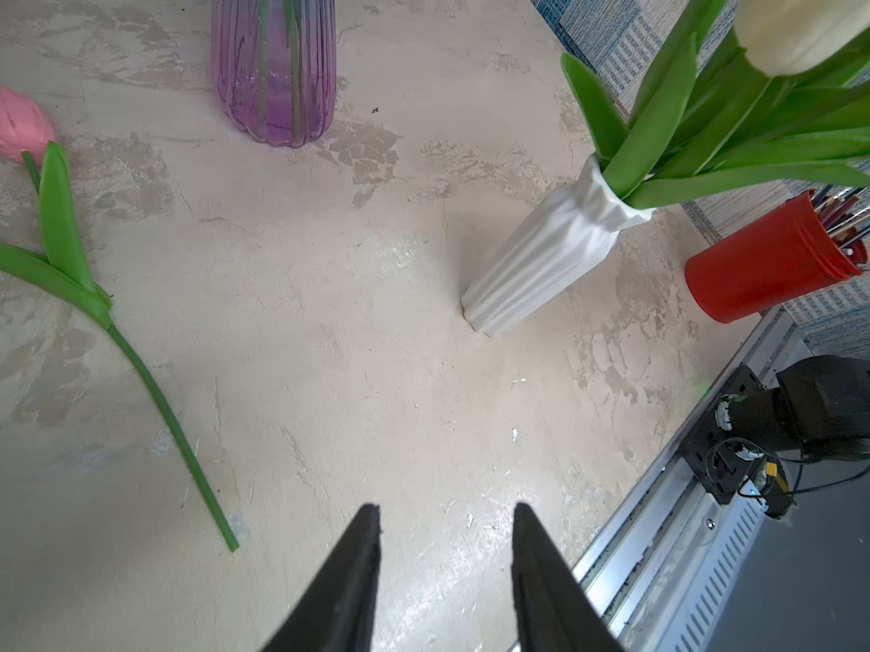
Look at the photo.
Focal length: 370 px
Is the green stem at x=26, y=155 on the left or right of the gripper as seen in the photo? Left.
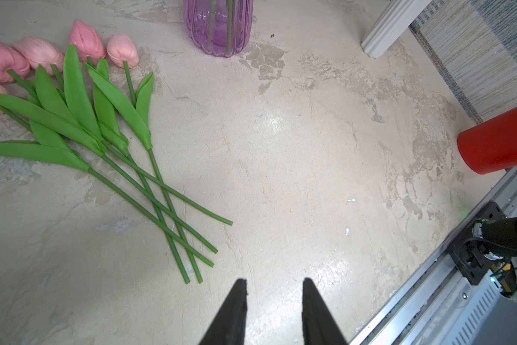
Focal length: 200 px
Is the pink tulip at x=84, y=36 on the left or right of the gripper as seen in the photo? Left.
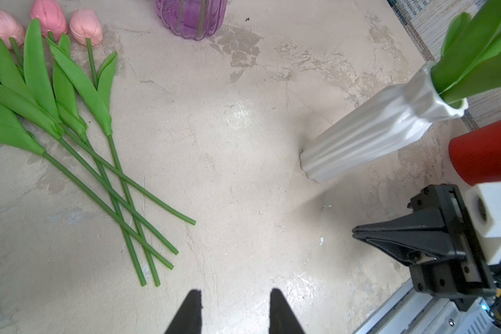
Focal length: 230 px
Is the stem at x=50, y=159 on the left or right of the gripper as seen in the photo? Left.
